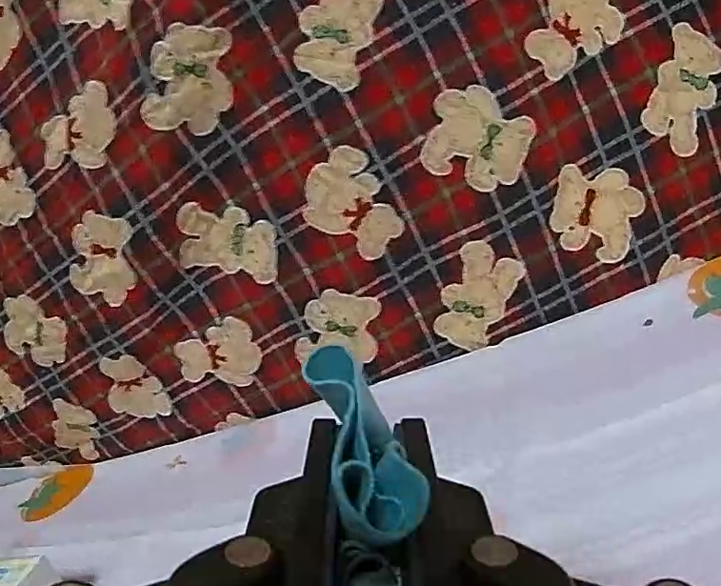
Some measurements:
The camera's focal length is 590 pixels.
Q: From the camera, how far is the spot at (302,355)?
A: 0.443 m.
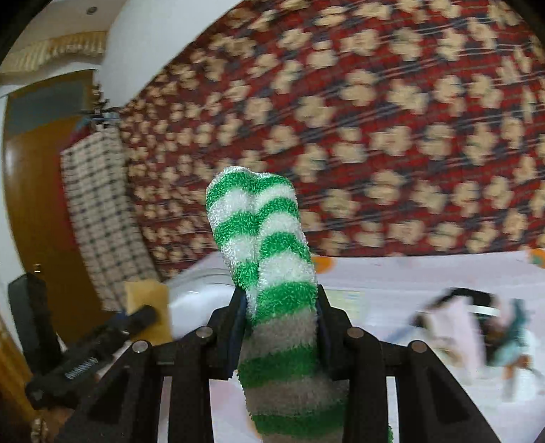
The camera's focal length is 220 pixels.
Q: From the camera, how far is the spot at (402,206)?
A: 0.396 m.
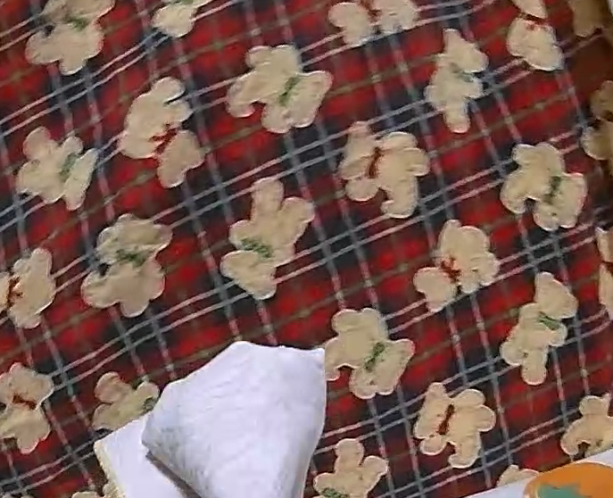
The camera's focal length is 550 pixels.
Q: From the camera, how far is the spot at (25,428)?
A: 0.388 m.
